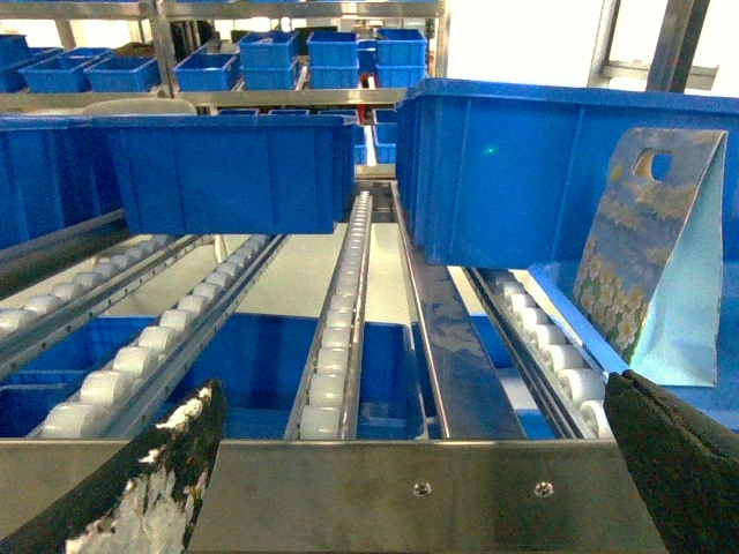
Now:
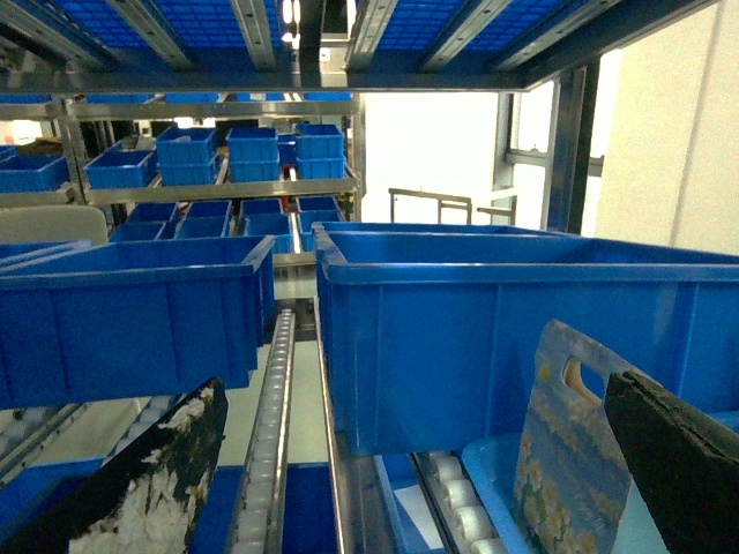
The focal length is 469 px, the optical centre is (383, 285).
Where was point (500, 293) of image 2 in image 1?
[582, 117]
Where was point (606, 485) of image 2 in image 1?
[660, 239]
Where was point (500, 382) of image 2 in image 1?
[571, 208]
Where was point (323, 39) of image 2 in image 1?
out of view
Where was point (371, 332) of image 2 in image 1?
[456, 146]
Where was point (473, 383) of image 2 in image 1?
[546, 206]
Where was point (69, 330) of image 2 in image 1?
[185, 168]
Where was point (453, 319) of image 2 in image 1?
[533, 139]
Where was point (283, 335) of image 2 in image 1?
[362, 207]
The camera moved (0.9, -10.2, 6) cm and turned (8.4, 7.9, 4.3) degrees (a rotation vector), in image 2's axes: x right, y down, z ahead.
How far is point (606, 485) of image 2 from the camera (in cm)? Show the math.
In image 1: (660, 239)
Lens distortion: small
Corrected for the turn = (660, 239) rotated by (-8.4, -7.9, -4.3) degrees = (576, 292)
Parallax in y = 292 - 485 = -193 px
Pixels from centre = 292 - 285 = 7 px
Depth = (focal length * move down - pixels from centre * move ahead) / parallax = (469 * (-10.2) - 7 * 6) / (-193) = (-4783.8 - 42) / (-193) = -4825.8 / (-193) = 25.0 cm
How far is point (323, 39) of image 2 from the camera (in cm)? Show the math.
In image 1: out of view, so can't triangulate
Depth by eye: about 80.6 cm
